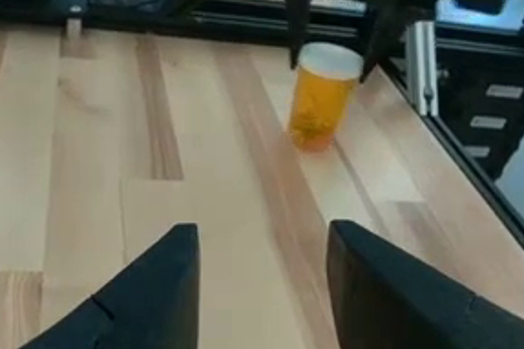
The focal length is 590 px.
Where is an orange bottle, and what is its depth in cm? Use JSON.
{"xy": [322, 106], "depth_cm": 43.7}
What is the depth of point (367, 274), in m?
0.08
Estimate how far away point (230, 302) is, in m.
0.32
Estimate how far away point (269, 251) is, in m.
0.36
